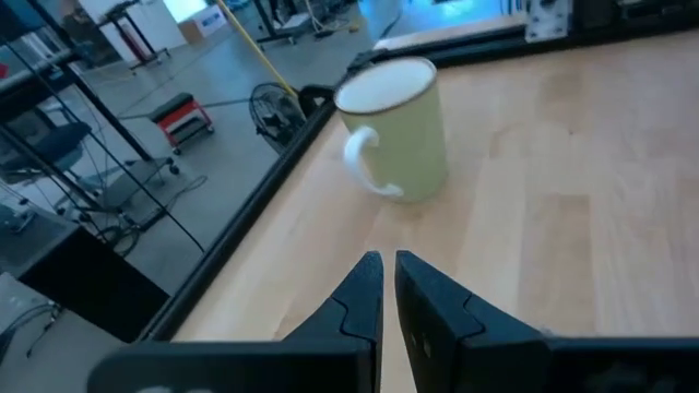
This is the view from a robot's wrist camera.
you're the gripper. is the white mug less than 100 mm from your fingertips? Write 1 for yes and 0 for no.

0

